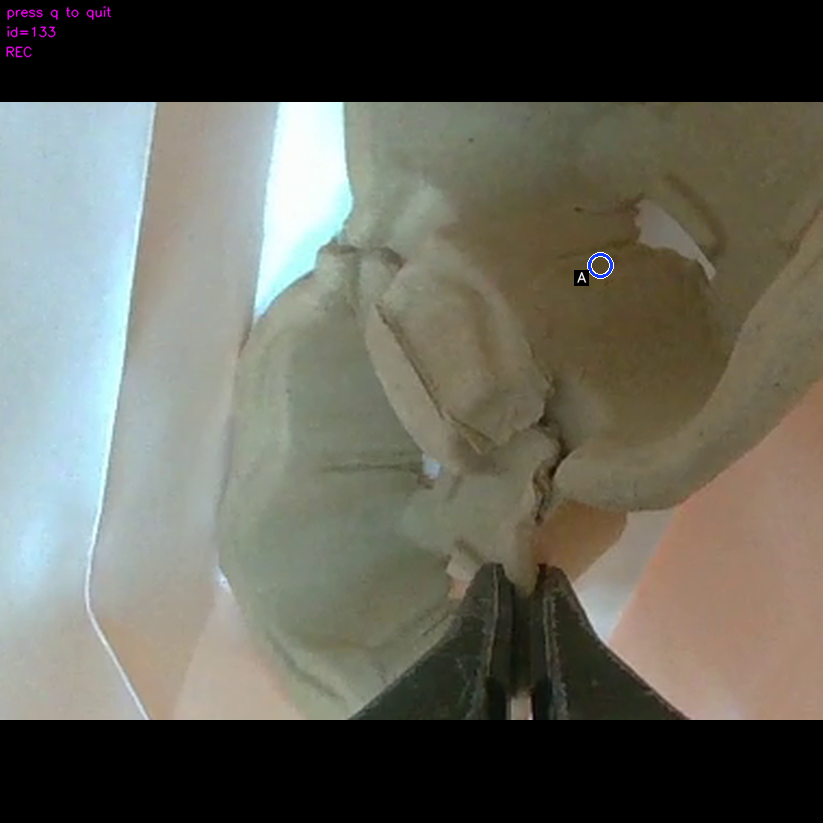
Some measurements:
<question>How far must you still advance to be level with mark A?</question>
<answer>4.2 centimetres</answer>
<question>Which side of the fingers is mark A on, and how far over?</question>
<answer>1.4 centimetres to the right</answer>
